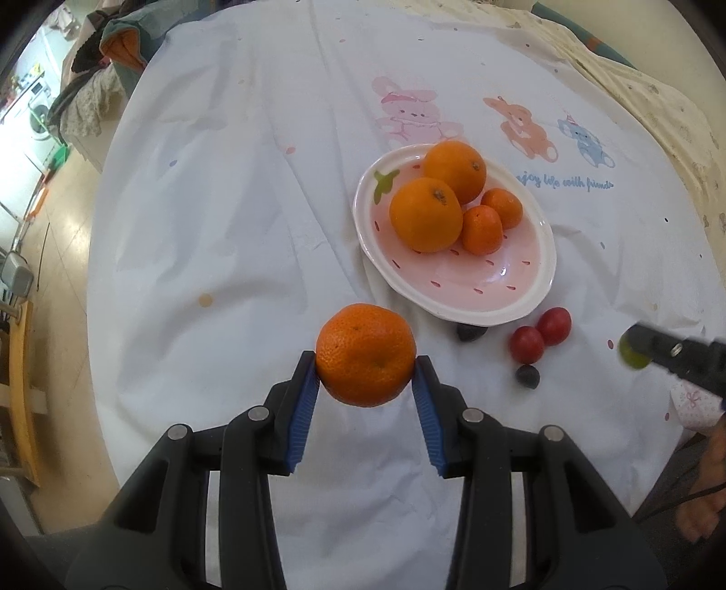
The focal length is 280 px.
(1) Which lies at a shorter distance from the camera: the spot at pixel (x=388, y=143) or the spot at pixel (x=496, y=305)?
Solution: the spot at pixel (x=496, y=305)
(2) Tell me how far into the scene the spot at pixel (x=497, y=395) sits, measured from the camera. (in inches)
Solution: 7.6 inches
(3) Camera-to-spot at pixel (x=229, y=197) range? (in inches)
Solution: 8.5 inches
